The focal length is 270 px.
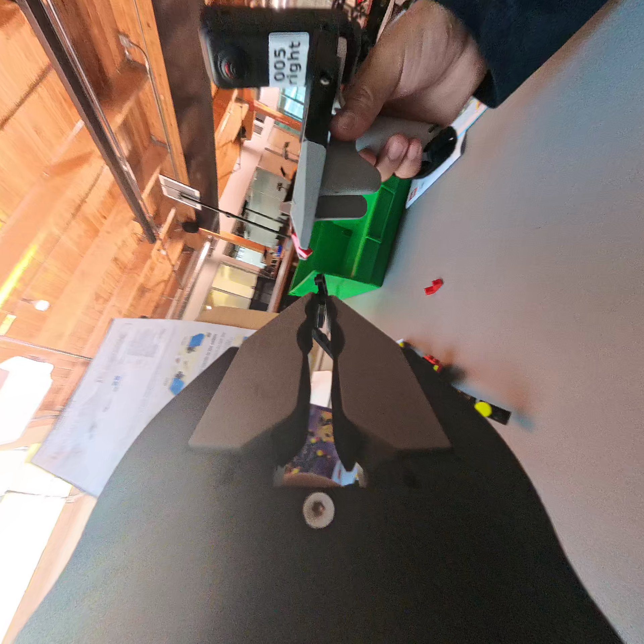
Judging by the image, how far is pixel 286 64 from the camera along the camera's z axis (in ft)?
0.70

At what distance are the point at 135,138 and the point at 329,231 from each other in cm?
529.6

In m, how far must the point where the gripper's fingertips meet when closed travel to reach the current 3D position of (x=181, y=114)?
5.65

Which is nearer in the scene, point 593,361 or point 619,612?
point 619,612

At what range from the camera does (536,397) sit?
5.80 inches

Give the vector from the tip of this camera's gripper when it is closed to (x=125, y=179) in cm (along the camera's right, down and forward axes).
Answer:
(-263.4, -190.3, 347.8)

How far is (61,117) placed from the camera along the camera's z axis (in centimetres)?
289.7

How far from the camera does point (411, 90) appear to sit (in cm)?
19.1

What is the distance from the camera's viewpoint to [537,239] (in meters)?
0.18

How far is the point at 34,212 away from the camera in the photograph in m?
2.80

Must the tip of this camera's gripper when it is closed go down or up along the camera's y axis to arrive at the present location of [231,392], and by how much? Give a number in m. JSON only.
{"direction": "down", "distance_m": 0.036}

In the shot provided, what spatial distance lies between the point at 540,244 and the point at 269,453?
0.20 m

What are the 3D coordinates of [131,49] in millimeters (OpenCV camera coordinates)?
(-2437, -3489, 3459)

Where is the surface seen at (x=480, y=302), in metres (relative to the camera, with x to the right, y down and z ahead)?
(0.121, -0.015, 0.205)

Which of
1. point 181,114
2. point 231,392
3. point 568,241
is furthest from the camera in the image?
point 181,114

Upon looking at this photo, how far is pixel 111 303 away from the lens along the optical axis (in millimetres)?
4902

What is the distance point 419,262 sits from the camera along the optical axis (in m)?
0.31

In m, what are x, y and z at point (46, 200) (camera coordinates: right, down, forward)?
(-2.929, -1.293, 2.872)

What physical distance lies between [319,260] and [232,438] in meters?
0.60

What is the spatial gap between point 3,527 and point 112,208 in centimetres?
475.1

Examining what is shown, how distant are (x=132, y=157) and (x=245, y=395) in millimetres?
5769

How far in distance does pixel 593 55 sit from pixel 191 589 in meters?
0.32

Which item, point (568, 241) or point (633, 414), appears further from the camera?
point (568, 241)

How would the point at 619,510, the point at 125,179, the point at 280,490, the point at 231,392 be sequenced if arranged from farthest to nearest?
the point at 125,179
the point at 619,510
the point at 231,392
the point at 280,490

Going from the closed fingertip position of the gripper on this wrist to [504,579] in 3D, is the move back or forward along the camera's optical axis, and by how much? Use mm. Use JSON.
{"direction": "back", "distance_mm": 110}

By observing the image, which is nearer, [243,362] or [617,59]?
[243,362]

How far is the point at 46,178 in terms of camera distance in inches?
114.85
